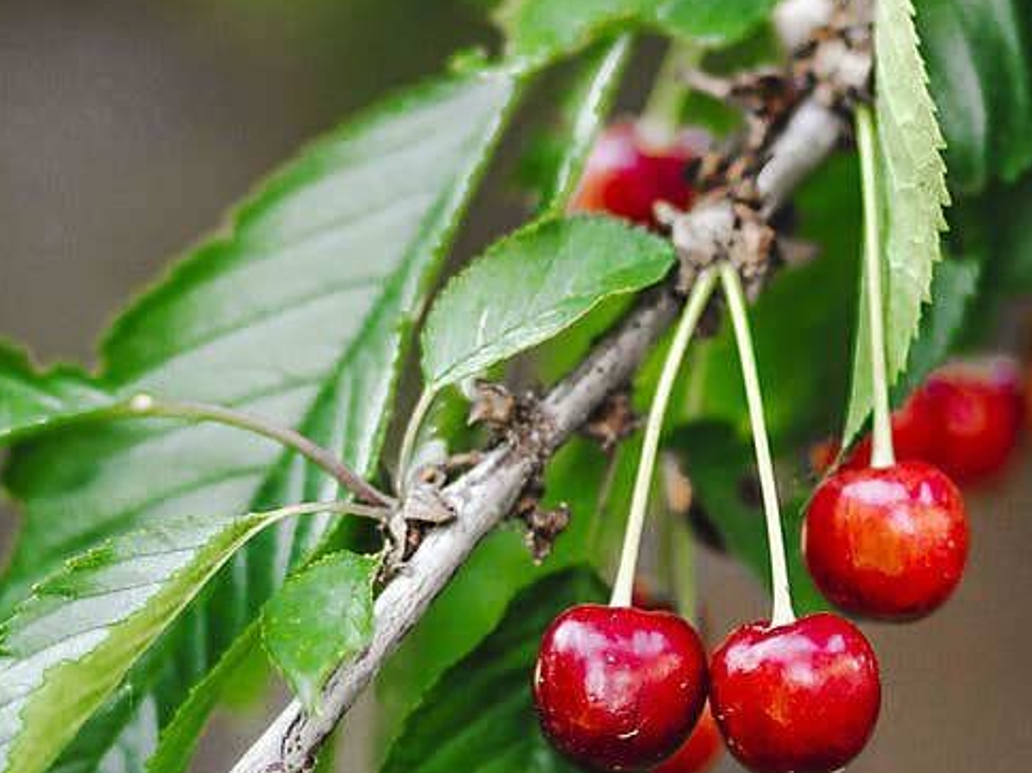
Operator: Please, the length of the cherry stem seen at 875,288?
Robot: 1.7 inches
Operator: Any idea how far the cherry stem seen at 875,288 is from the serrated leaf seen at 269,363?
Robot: 3.4 inches
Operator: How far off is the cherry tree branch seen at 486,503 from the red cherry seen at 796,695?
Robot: 1.6 inches
